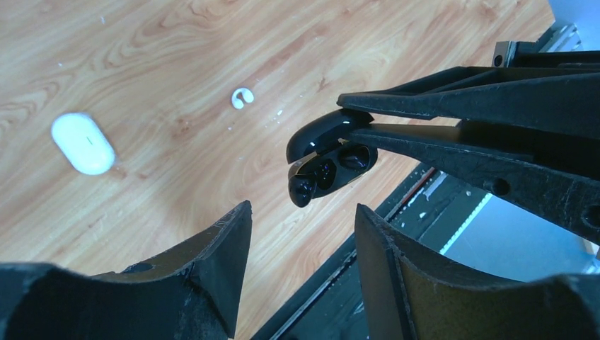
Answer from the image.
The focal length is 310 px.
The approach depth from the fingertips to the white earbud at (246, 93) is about 23.8 cm.
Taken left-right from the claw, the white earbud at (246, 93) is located 7.3 cm to the left.
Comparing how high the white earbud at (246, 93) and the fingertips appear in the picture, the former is higher.
